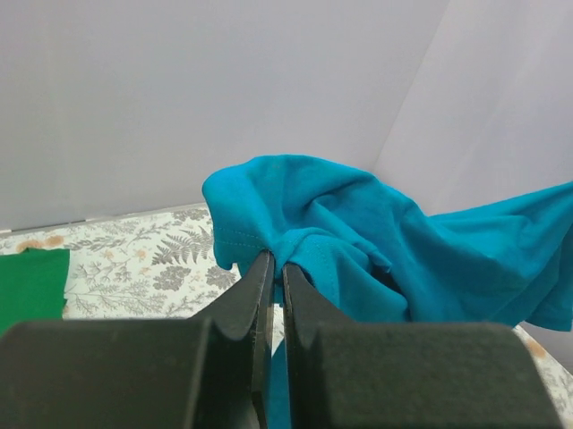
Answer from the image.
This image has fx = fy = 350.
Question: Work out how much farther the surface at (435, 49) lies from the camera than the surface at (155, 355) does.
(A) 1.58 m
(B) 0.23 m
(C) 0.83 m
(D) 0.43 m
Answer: (C) 0.83 m

